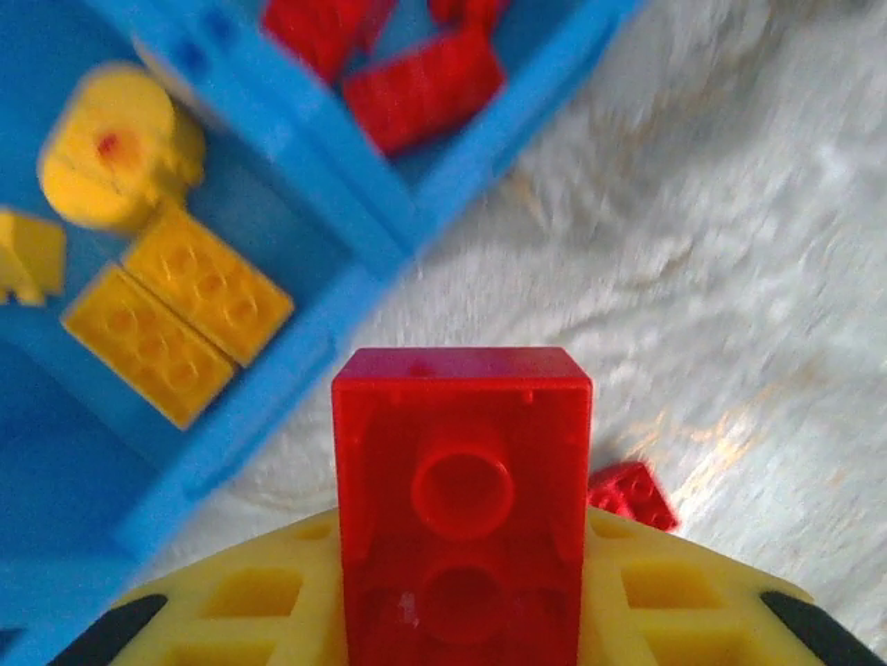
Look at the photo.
<question>would the orange lego near (x=176, y=371) be more than 5.6 cm across
Answer yes or no.</question>
<answer>No</answer>
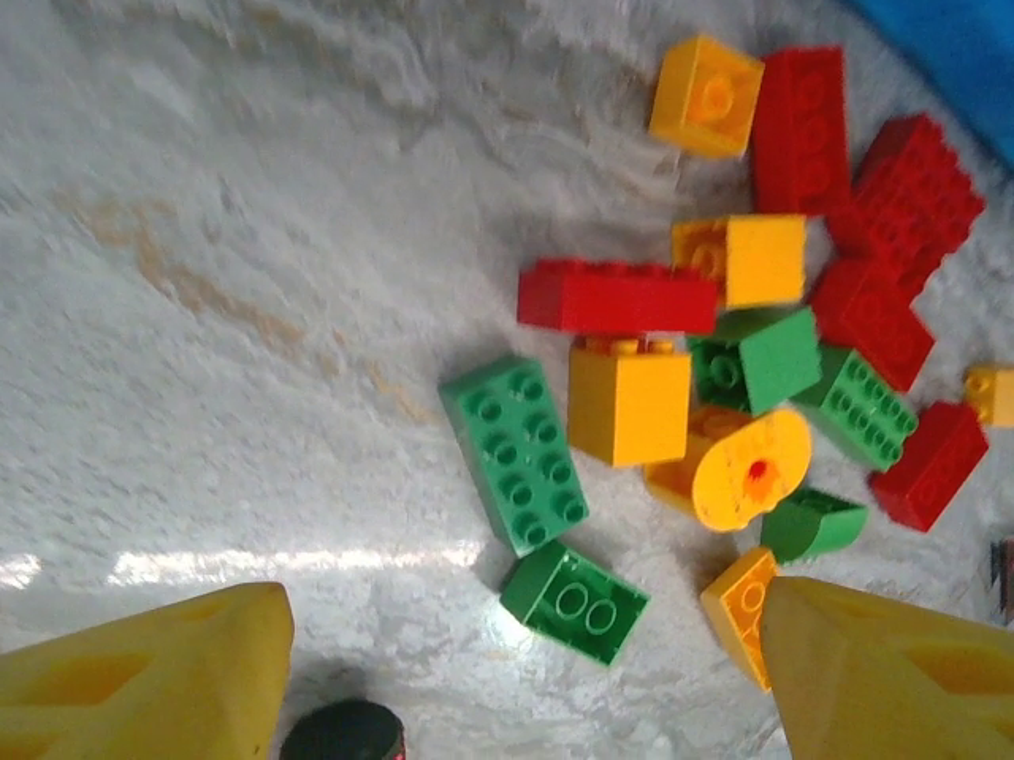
<question>would the yellow lego near (x=709, y=83) be more than 6 cm across
Answer yes or no.</question>
<answer>No</answer>
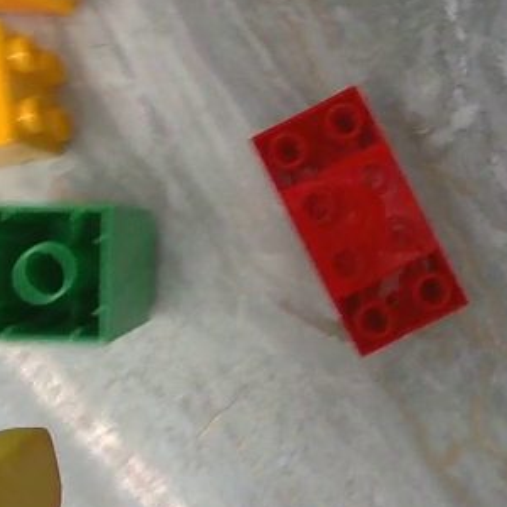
<question>would the red lego be more than 5 cm across
Answer yes or no.</question>
<answer>No</answer>
